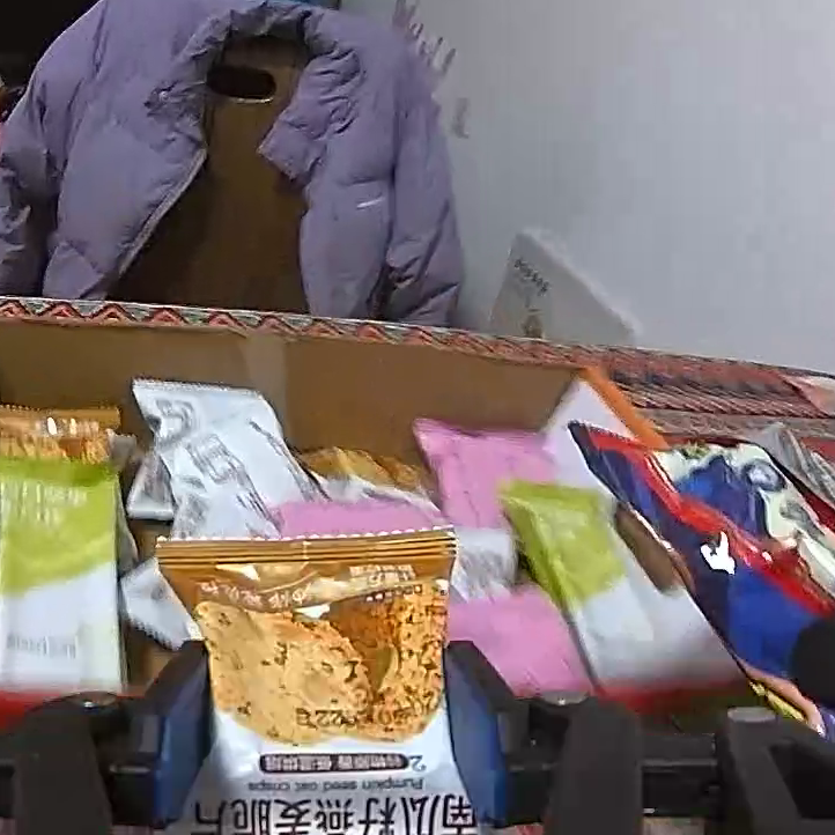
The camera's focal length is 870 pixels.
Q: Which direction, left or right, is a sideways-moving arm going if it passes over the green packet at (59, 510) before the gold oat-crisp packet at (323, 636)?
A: right
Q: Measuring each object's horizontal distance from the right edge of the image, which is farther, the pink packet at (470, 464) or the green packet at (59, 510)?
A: the green packet
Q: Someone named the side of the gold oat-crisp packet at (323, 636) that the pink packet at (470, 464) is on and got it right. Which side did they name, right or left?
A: right
